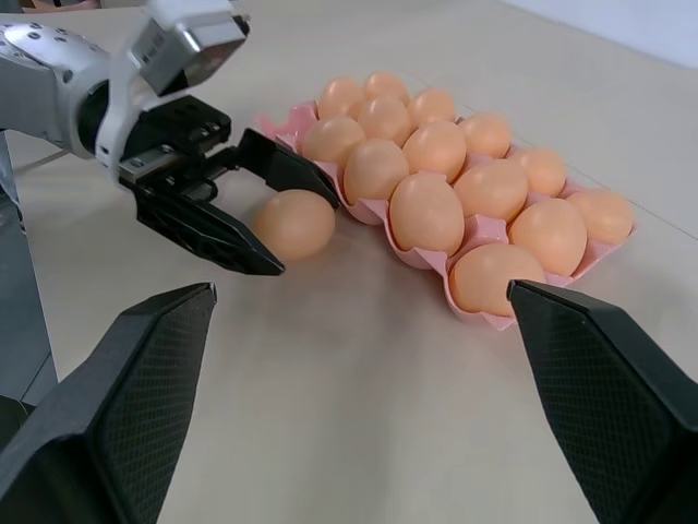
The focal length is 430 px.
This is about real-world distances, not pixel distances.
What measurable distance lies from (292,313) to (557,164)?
7.64 inches

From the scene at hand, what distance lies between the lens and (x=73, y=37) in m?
0.24

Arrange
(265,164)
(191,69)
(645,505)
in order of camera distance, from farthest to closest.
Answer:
(265,164) → (191,69) → (645,505)

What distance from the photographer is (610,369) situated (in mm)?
66

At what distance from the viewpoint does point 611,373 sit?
0.07 m

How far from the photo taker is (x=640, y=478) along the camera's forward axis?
2.37 inches

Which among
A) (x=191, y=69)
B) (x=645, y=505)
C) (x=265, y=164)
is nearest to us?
(x=645, y=505)

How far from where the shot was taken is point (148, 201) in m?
0.20

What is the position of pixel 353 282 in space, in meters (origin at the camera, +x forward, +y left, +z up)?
(0.258, -0.006, -0.012)

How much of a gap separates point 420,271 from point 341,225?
0.206 feet

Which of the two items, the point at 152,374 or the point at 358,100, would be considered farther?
the point at 358,100

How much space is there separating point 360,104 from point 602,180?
0.20 m

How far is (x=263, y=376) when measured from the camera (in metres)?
0.21

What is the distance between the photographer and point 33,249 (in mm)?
261

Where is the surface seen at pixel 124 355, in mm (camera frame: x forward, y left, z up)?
(64, 33, -14)

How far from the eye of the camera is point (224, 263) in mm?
220

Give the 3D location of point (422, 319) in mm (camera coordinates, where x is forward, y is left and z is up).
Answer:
(240, -44, -32)

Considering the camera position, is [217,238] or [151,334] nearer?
[151,334]

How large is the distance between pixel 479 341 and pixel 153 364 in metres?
0.20

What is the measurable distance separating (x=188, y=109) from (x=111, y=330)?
7.67 inches

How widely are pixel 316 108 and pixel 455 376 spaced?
0.739 ft

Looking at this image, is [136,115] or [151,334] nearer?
[151,334]

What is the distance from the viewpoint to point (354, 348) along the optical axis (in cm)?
22.2
